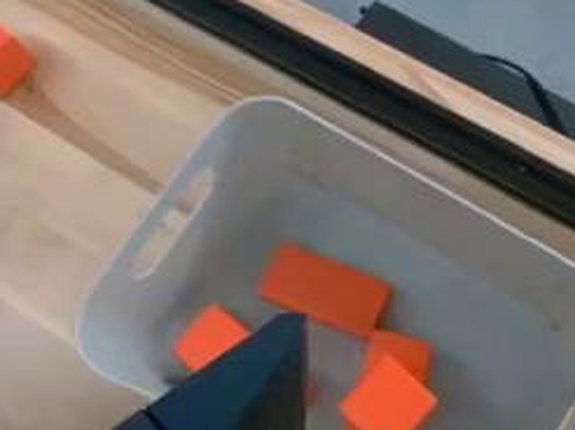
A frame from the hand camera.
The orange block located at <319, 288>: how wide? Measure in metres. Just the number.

0.03

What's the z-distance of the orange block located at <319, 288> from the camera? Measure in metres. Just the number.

0.37

